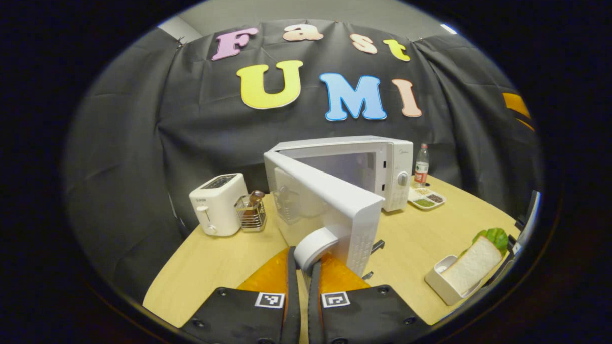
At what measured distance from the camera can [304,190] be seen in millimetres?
167

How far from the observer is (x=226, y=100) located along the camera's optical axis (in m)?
0.675

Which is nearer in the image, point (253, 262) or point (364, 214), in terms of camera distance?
point (364, 214)

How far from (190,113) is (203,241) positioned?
2.373 feet

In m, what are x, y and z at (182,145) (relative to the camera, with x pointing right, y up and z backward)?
(-0.669, 0.174, -0.674)

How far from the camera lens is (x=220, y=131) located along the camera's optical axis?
2.323ft

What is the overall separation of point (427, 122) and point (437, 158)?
0.984 feet

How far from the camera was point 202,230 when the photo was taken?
48.9cm

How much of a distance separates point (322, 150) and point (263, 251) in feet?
1.182

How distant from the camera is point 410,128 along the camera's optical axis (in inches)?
32.91

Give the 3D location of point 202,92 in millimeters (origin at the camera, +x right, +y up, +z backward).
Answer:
(-559, 501, -637)

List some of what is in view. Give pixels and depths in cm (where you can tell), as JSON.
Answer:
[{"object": "white microwave", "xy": [393, 166], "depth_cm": 43.6}, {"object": "white toaster", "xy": [217, 203], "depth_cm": 42.6}, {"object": "water bottle", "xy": [420, 166]}, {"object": "wire basket", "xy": [250, 213]}, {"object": "small white tray", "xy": [447, 288]}]

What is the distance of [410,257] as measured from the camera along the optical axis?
0.938 feet

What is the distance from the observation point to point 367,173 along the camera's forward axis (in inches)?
20.93

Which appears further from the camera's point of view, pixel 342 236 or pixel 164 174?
pixel 164 174

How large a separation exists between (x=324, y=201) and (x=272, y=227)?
45.3cm

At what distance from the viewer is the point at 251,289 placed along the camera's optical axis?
70 millimetres

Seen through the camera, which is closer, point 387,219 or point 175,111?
point 387,219
